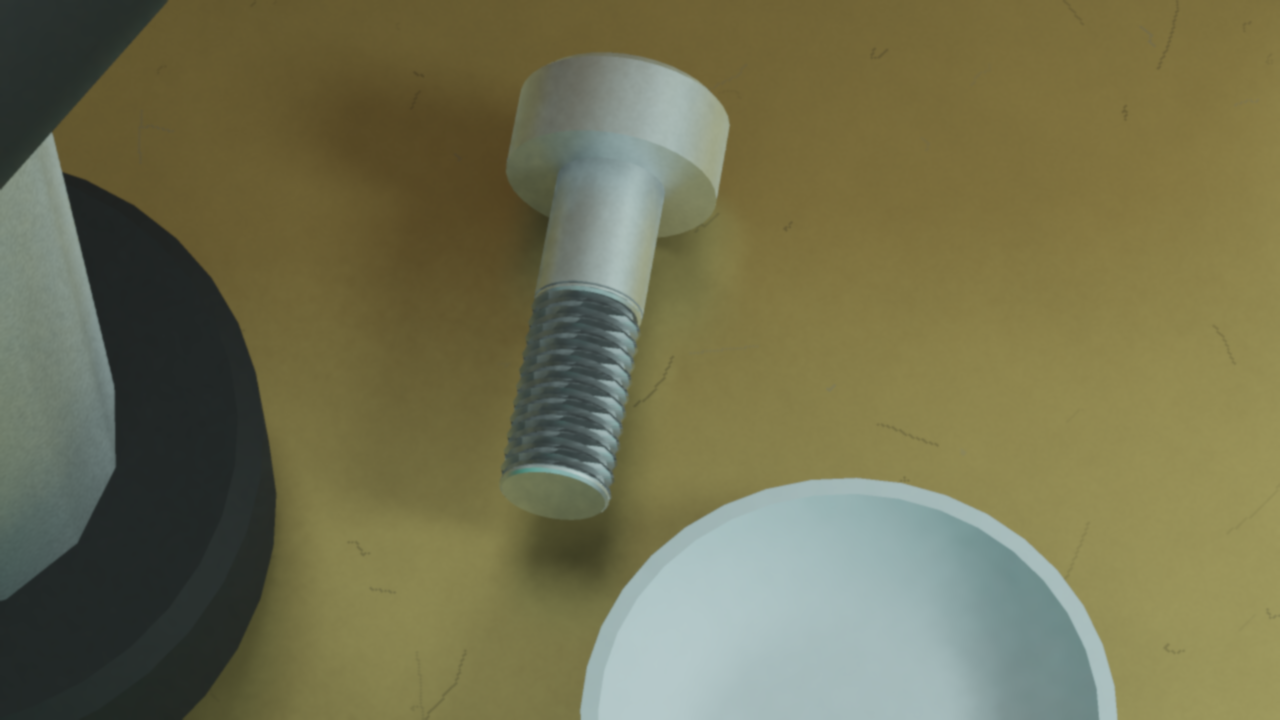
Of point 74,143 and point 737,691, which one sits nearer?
point 737,691

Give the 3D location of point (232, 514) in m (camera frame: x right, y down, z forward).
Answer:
(-0.069, 0.026, 0.871)

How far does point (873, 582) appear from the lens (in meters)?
0.892

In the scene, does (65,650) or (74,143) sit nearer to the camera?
(65,650)

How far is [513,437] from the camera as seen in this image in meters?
0.891

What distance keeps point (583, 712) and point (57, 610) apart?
9.0 cm

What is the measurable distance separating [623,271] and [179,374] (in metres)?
0.080

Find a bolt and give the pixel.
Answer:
(607, 214)

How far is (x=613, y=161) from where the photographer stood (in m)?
0.907

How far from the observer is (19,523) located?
0.847m

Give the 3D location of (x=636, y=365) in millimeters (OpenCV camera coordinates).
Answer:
(-1, 1, 921)

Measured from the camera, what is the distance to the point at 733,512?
0.884 meters

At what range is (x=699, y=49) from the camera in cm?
95.1

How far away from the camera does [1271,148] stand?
3.079ft

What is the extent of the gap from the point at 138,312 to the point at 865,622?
0.137 m

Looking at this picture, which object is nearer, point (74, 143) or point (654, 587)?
point (654, 587)

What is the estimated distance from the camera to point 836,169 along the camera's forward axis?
3.079 feet
